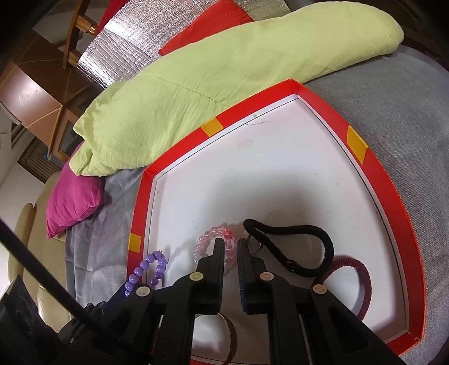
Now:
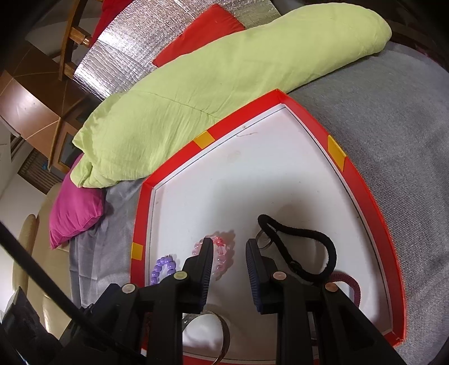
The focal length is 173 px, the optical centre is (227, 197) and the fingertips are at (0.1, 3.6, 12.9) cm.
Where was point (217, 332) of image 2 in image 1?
[222, 333]
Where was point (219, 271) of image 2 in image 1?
[226, 266]
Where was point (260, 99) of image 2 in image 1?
[273, 87]
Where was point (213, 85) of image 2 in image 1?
[224, 72]
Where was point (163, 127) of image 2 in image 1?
[168, 113]
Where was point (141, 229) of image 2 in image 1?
[140, 220]
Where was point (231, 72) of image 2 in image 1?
[244, 61]
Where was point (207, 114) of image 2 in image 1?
[215, 102]
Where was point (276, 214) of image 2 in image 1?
[293, 205]
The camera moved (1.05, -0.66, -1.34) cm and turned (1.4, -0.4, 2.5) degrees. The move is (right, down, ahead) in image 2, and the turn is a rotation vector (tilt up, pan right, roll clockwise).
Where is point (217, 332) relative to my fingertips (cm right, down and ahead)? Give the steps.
Same point in image 1: (222, 333)
Lens distortion: too large to triangulate
Depth by eye ≈ 11.9 cm
Right of the camera ≈ -0.8 cm
Down from the camera ≈ 12.0 cm
From the fingertips = (right, down, depth) - fingertips = (-0.8, 12.0, 11.9) - (0.1, 3.6, 12.9) = (-0.9, 8.4, -1.0) cm
Would the fingertips close on that exact spot? no
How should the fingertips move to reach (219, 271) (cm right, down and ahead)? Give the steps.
Same point in image 1: (226, 266)
Lens distortion: too large to triangulate
Depth by eye ≈ 14.7 cm
Right of the camera ≈ -0.8 cm
Down from the camera ≈ 6.7 cm
From the fingertips = (right, down, depth) - fingertips = (-0.8, 6.7, 14.7) - (0.1, 3.6, 12.9) = (-0.9, 3.1, 1.8) cm
Would the fingertips close on that exact spot? no
